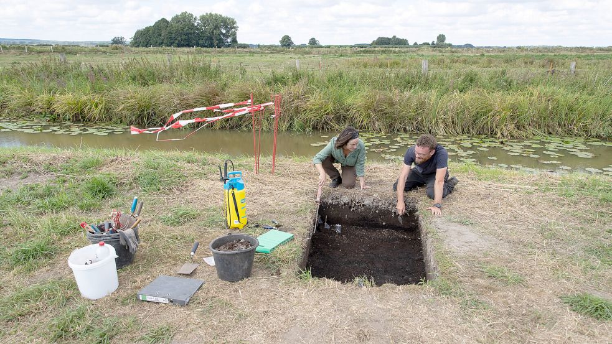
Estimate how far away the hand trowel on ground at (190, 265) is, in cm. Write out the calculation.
Edges: (198, 241), (179, 275)
Real size ≈ 32.8 cm
Size in the image = √((198 - 179)² + (275 - 241)²) = 39 px
Focal length ≈ 370 px
Depth = focal length · real size / size in the image = 370 · 32.8 / 39 = 311.2 cm
